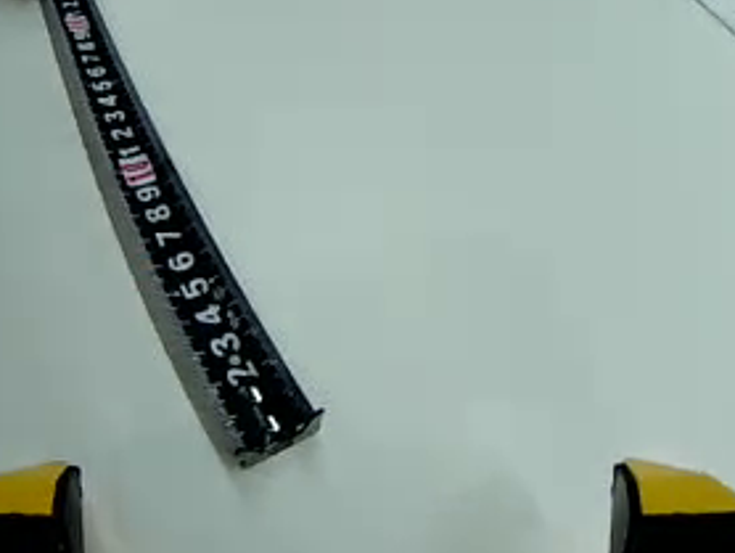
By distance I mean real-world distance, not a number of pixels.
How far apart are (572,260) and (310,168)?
0.10 metres

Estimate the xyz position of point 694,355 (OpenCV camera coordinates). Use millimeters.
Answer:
(125, 34, 187)

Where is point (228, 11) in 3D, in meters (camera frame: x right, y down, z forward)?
(-0.066, -0.125, 0.239)

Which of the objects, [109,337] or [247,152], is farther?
[247,152]

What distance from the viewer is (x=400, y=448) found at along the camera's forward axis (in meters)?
0.16

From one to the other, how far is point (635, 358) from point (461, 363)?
0.07 m

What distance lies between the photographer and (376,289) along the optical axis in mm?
183

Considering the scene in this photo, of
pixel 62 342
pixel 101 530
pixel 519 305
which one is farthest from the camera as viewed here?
pixel 519 305

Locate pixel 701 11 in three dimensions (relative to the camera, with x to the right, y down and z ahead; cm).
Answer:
(24.5, -18.2, 31.7)

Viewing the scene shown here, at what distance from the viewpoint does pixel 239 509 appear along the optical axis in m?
0.14

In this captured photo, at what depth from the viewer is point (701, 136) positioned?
0.25 meters

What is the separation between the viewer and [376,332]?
17.6 centimetres

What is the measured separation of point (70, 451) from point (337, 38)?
0.660 feet

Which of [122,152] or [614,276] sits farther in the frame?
[614,276]

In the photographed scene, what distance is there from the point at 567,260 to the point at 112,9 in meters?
0.24

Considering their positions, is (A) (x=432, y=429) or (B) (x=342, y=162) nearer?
(A) (x=432, y=429)

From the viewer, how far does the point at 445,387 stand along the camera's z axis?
171mm

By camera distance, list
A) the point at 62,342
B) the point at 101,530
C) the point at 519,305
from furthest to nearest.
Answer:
1. the point at 519,305
2. the point at 62,342
3. the point at 101,530

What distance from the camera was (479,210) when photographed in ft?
0.67

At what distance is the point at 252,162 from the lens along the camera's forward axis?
199mm

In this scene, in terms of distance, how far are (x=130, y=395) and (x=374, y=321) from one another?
0.08m

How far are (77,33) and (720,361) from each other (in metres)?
0.30

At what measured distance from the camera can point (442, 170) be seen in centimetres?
20.9
